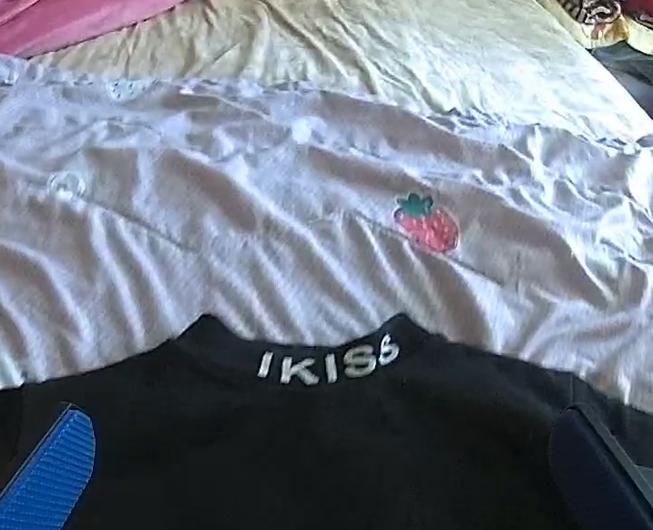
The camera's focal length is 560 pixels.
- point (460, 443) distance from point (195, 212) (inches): 10.3
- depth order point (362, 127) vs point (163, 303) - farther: point (362, 127)
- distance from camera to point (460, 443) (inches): 12.6
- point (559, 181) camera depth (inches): 22.6
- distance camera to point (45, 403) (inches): 11.4
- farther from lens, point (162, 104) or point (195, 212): point (162, 104)
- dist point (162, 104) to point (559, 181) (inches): 17.2
